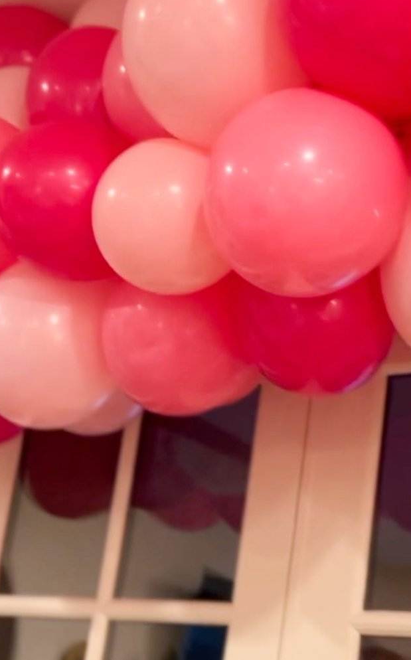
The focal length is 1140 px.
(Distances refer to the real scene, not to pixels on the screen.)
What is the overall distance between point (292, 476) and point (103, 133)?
1.89 ft

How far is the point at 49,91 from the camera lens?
1.59 meters

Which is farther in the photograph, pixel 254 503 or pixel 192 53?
pixel 254 503

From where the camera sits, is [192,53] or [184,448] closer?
[192,53]

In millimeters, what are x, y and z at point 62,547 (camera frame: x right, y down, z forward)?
(-247, 376, 1959)

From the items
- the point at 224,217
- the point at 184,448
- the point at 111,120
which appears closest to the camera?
the point at 224,217

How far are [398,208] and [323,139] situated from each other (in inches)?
4.5

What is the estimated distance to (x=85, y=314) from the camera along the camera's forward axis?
1497 mm

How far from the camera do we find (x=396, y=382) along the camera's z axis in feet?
5.53

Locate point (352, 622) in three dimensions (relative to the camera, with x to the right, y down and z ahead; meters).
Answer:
(0.20, 0.41, 1.54)

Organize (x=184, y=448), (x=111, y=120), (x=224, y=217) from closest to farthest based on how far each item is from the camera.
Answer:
(x=224, y=217)
(x=111, y=120)
(x=184, y=448)

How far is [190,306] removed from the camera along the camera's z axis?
1.39m

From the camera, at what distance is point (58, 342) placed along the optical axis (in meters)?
1.47

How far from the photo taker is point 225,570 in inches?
68.8

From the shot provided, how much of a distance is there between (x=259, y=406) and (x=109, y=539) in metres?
0.34

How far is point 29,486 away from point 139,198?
871mm

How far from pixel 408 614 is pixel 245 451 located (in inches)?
16.1

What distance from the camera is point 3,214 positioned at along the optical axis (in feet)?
4.74

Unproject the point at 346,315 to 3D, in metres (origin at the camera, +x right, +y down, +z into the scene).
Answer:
(0.16, -0.02, 1.31)

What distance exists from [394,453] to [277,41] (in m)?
0.64

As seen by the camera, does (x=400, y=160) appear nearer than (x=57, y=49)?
Yes

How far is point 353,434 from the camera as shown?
5.47 feet

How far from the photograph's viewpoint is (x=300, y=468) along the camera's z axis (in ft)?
5.56
